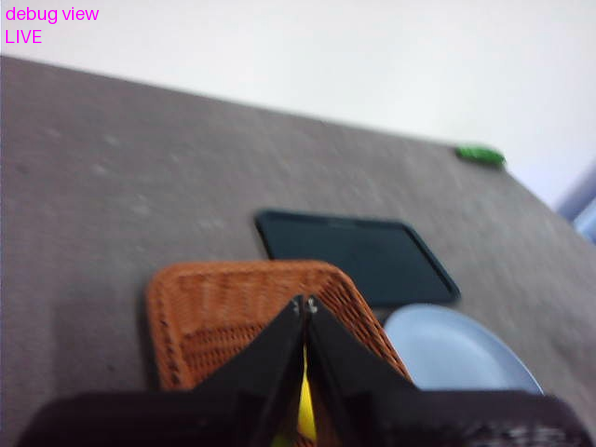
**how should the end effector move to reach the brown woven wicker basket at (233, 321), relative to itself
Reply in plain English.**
Using the gripper's own axes, the move from the fingertips to the brown woven wicker basket at (233, 321) is 65 mm to the left, 147 mm down and 215 mm forward.

